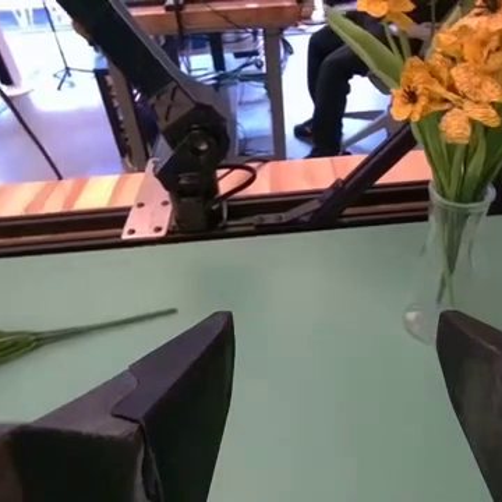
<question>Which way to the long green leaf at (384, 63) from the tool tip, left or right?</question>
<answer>right</answer>
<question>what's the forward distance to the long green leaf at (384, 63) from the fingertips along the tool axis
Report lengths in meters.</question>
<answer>0.170</answer>
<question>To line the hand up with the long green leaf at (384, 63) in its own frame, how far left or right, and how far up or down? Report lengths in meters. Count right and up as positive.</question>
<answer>[0.038, 0.070]</answer>
